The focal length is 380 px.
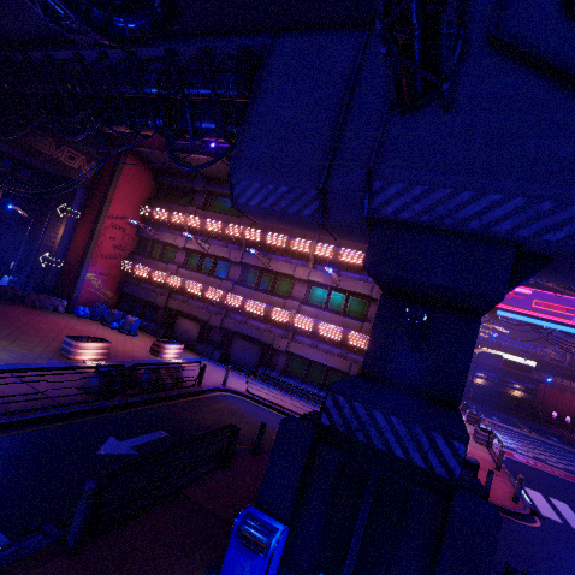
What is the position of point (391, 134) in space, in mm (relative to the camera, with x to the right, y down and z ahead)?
(2104, -3172, 7925)

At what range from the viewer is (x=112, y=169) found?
2673 centimetres

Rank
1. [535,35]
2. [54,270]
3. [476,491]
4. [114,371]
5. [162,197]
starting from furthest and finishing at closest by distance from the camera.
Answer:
1. [162,197]
2. [54,270]
3. [114,371]
4. [476,491]
5. [535,35]

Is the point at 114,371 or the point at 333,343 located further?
the point at 333,343

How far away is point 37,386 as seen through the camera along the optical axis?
40.7 ft

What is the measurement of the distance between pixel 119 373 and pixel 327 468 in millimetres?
9827

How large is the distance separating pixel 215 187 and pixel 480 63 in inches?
901

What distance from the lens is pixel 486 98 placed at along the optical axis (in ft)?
24.3

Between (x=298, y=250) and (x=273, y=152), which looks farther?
(x=298, y=250)

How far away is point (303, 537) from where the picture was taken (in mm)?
7897

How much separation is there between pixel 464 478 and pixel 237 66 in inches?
508

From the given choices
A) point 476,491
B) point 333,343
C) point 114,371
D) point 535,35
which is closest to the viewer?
point 535,35

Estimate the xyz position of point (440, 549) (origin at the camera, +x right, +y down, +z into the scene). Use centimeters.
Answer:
(252, 435, 701)

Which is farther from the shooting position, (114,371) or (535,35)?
(114,371)

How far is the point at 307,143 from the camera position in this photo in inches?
399

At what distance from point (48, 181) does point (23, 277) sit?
753cm

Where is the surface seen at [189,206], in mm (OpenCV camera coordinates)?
(-7608, -6283, 28642)

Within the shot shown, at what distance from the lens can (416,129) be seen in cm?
777

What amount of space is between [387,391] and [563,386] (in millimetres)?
64399

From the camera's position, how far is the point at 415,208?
26.4ft

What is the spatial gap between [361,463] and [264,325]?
18281 millimetres

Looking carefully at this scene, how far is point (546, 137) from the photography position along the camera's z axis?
7.00m

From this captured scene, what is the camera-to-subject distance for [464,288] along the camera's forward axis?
7.92 m
